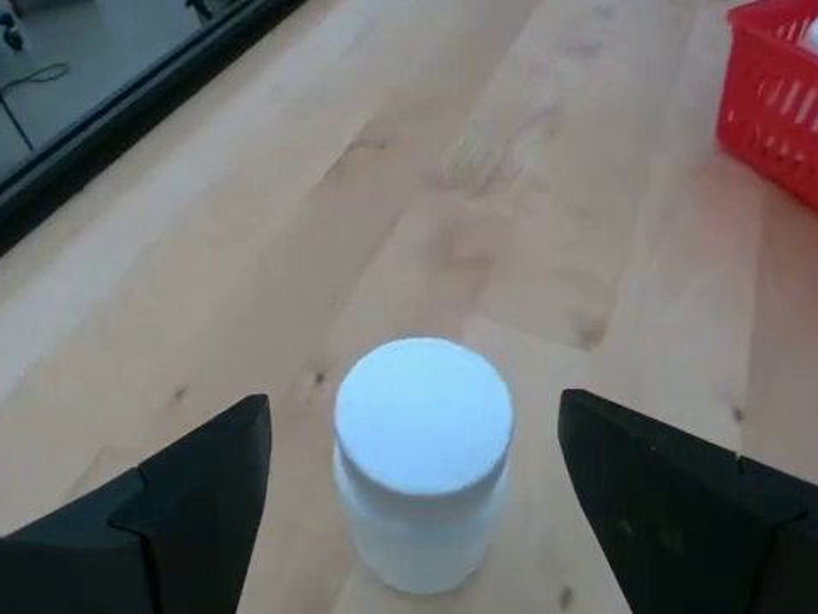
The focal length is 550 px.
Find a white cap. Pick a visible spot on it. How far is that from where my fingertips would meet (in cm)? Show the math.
Where the fingertips would meet: at (412, 410), depth: about 11.0 cm
White cap: at (421, 418), depth: about 10.8 cm
Forward = object depth - fingertip depth = 10.8 - 11.0 = -0.2 cm
Right of the fingertips: about 0.2 cm
Down from the fingertips: about 0.1 cm
Straight-line distance = sqrt(forward^2 + right^2 + down^2) = sqrt((-0.2)^2 + 0.2^2 + 0.1^2) = 0.3 cm
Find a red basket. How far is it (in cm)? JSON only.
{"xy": [808, 125], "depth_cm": 21.1}
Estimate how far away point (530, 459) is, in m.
0.173
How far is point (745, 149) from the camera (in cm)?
24.2
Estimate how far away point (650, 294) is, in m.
0.209
